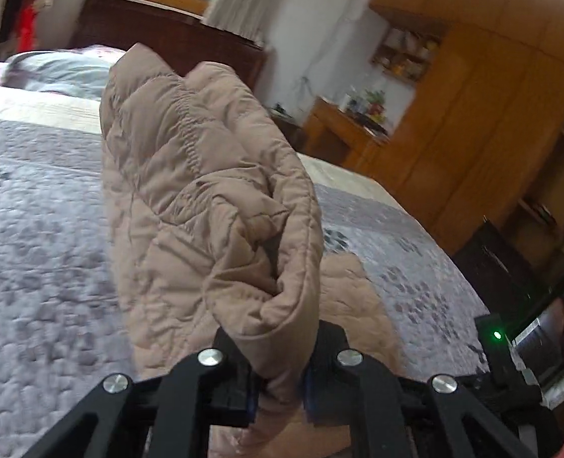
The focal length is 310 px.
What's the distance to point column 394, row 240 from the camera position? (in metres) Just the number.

0.699

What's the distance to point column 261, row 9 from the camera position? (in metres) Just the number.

2.198

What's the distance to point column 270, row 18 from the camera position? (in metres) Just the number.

2.343

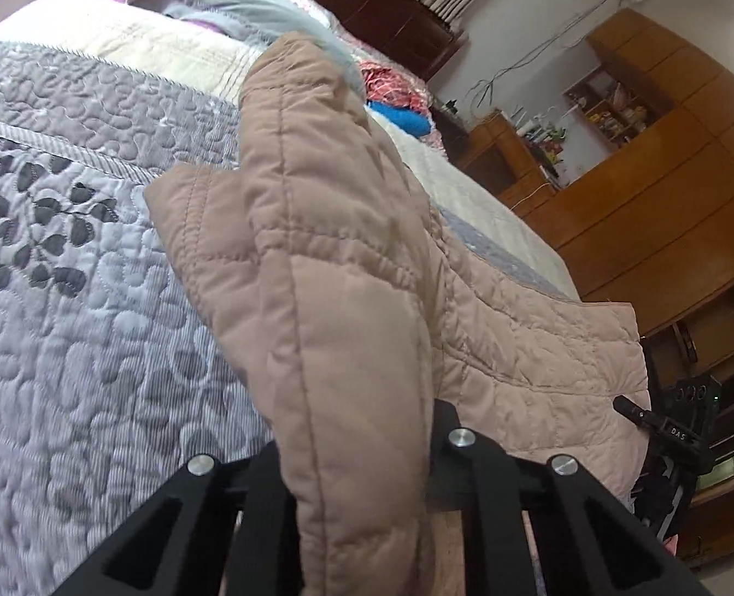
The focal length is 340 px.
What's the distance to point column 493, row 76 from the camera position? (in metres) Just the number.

2.196

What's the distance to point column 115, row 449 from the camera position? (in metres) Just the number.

0.129

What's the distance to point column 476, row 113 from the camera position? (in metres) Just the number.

2.490

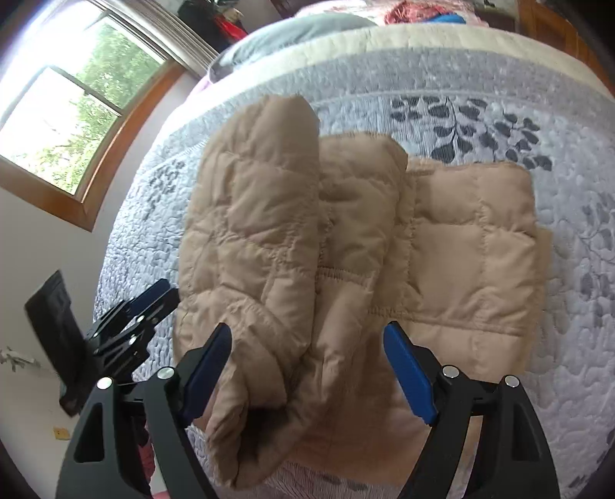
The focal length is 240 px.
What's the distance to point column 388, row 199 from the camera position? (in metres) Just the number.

0.145

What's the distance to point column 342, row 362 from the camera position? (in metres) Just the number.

0.121

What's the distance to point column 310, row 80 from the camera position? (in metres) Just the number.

0.333

